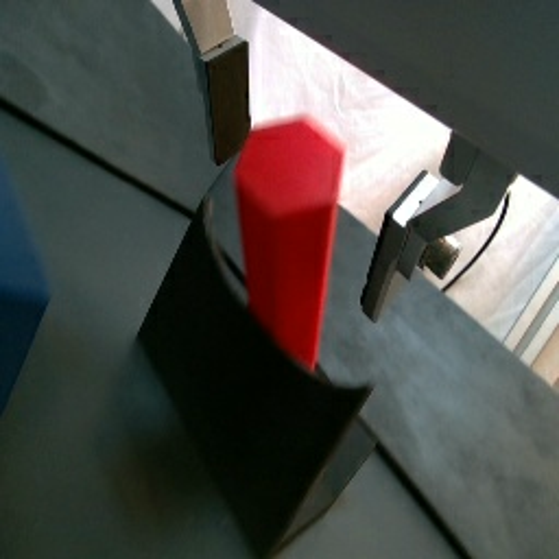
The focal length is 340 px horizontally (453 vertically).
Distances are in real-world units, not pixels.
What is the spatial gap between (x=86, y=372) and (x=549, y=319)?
524mm

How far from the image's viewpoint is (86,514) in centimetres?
11.1

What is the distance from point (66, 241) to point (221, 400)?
0.144m

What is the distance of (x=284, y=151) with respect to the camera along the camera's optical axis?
4.89 inches

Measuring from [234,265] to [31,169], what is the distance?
0.813 feet

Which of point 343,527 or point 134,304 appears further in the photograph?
point 134,304

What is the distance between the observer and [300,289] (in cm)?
14.1

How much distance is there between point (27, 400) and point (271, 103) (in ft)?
2.461

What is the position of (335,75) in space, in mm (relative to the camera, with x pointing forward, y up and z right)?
(722, 329, 132)

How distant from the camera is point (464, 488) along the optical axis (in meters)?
0.318

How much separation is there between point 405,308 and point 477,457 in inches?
5.82

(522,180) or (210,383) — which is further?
(522,180)

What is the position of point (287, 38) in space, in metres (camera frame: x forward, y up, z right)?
(0.800, 0.431, 0.034)

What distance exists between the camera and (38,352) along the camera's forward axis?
145mm

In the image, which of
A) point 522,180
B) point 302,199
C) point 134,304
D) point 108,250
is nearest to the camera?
point 302,199

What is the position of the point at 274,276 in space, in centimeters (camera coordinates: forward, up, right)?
(13.2, 0.2, 0.0)

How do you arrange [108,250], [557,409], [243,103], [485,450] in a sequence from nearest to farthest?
[243,103] → [108,250] → [485,450] → [557,409]

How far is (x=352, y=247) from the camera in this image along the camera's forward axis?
1.607 ft

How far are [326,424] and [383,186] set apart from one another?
0.546m

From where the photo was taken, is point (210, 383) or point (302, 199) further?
point (210, 383)

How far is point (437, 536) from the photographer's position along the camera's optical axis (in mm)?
293

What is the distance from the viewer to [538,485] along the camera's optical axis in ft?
1.053

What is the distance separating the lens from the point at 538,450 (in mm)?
339
